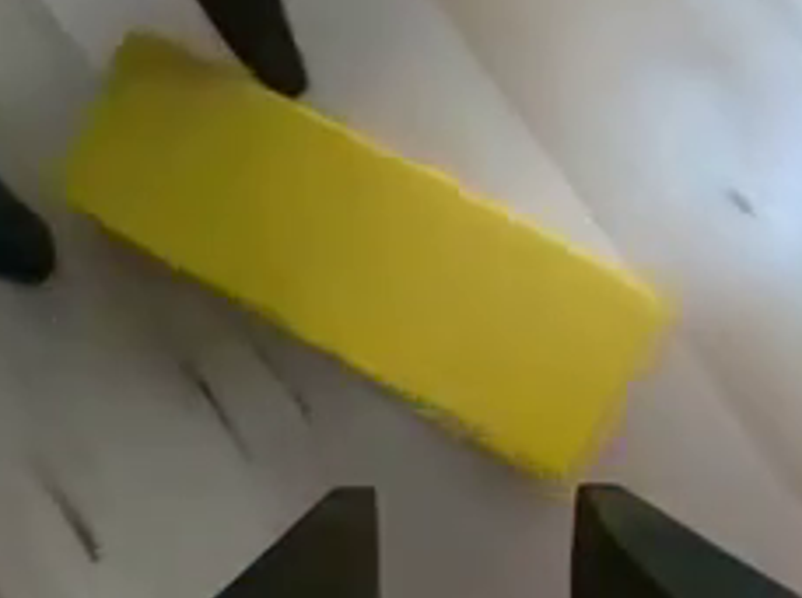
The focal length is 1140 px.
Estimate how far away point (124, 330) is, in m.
0.16
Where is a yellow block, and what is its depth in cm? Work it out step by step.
Position in the image: (506, 326)
Endpoints: (96, 115), (622, 393)
Size in the image = √((622 − 96)² + (393 − 115)²) = 595 px
Actual size ≈ 7.3 cm
Distance = focal length × actual size ÷ size in the image = 1140 × 7.3 ÷ 595 = 14.0 cm
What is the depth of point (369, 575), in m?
0.09
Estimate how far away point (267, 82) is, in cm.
14.0
